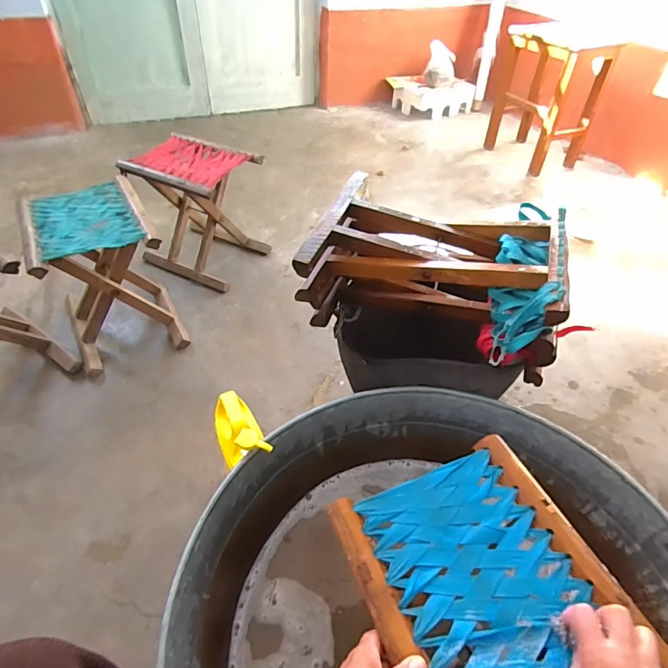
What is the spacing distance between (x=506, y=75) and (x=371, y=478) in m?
1.849

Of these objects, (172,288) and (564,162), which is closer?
(172,288)

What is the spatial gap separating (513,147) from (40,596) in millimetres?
2302

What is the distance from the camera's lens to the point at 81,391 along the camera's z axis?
0.962 metres

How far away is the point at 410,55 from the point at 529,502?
245.3 cm

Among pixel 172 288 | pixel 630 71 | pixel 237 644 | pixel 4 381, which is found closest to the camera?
pixel 237 644

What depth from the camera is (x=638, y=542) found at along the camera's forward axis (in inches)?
24.68

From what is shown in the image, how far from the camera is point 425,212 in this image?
156.5 cm

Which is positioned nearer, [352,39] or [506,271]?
[506,271]

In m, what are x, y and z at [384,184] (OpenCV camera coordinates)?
(0.196, -0.575, 1.738)

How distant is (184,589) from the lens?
523 millimetres

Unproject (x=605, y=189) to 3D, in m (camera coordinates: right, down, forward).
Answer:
(1.003, -0.533, 1.672)

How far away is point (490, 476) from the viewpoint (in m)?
0.532

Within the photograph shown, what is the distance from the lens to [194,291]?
1.227m

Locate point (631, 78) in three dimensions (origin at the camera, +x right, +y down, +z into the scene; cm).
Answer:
(113.6, -97.5, 173.9)

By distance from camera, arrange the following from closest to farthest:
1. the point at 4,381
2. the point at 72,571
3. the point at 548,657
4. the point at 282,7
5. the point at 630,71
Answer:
the point at 548,657 → the point at 72,571 → the point at 4,381 → the point at 630,71 → the point at 282,7

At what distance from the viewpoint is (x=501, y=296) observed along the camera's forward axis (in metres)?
0.652

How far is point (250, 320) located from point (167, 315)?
0.206 meters

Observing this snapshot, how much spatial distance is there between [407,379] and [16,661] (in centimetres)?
56.5

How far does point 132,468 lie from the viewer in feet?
2.925

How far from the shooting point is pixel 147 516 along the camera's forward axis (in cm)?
78.2

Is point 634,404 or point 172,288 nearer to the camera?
point 634,404

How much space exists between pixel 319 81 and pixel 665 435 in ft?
7.156
